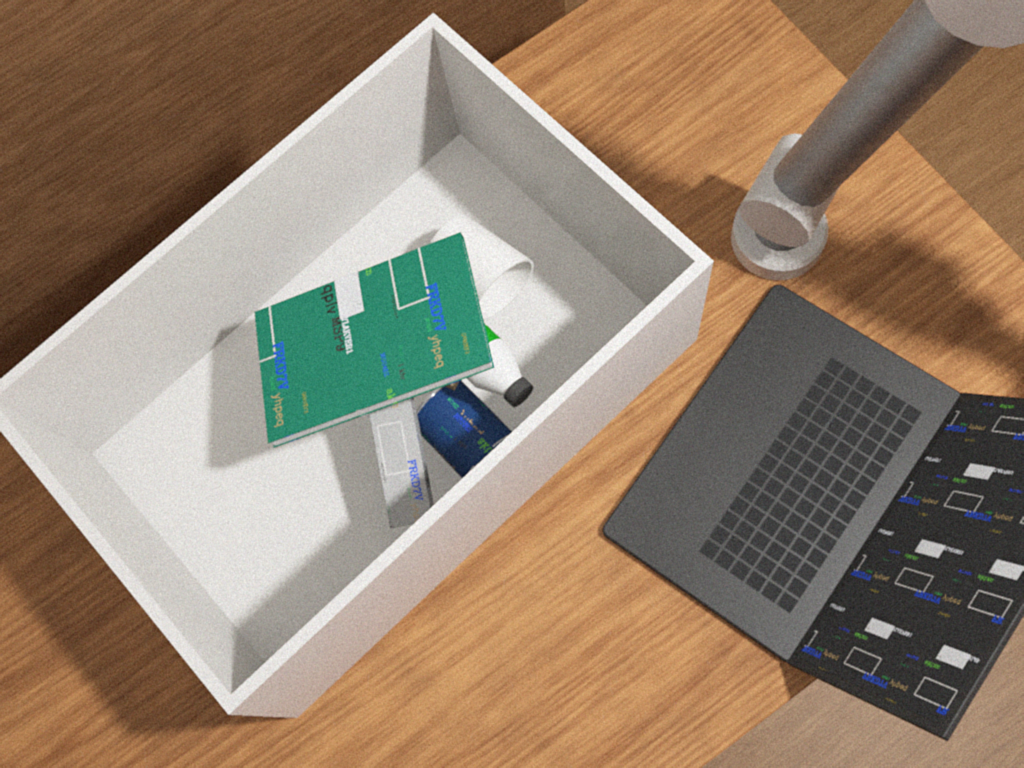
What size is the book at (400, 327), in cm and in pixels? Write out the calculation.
True size ≈ 24.3 cm
Opposite edges: (261, 378), (478, 299)
Size in the image = √((478 − 261)² + (378 − 299)²) = 231 px
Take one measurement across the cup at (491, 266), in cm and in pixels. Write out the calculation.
True size ≈ 11.7 cm
Opposite edges: (457, 216), (513, 298)
Size in the image = √((513 − 457)² + (298 − 216)²) = 99 px
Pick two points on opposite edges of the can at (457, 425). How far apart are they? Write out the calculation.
True size ≈ 7.0 cm
Opposite edges: (434, 448), (482, 402)
Size in the image = √((482 − 434)² + (448 − 402)²) = 66 px
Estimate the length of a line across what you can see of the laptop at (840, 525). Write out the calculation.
True size ≈ 35.0 cm
Opposite edges: (766, 649), (931, 375)
Size in the image = √((931 − 766)² + (649 − 375)²) = 320 px
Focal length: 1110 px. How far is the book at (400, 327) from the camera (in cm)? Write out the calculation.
Distance from the camera = focal length × true size / size in the image = 1110 × 24.3 / 231 = 116.8 cm
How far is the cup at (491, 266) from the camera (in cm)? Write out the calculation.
Distance from the camera = focal length × true size / size in the image = 1110 × 11.7 / 99 = 131.2 cm
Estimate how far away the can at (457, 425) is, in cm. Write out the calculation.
Distance from the camera = focal length × true size / size in the image = 1110 × 7.0 / 66 = 117.7 cm
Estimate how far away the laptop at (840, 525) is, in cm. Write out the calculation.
Distance from the camera = focal length × true size / size in the image = 1110 × 35.0 / 320 = 121.4 cm
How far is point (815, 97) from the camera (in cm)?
133.8
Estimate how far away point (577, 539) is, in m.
1.204
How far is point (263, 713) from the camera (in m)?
1.052
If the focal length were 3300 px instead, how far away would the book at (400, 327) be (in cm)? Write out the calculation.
Distance from the camera = focal length × true size / size in the image = 3300 × 24.3 / 231 = 347.1 cm
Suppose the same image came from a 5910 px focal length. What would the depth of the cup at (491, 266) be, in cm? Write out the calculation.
Distance from the camera = focal length × true size / size in the image = 5910 × 11.7 / 99 = 698.5 cm
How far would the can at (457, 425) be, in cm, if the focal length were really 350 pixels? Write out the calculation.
Distance from the camera = focal length × true size / size in the image = 350 × 7.0 / 66 = 37.1 cm
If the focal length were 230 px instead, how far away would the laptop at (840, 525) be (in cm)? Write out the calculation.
Distance from the camera = focal length × true size / size in the image = 230 × 35.0 / 320 = 25.2 cm
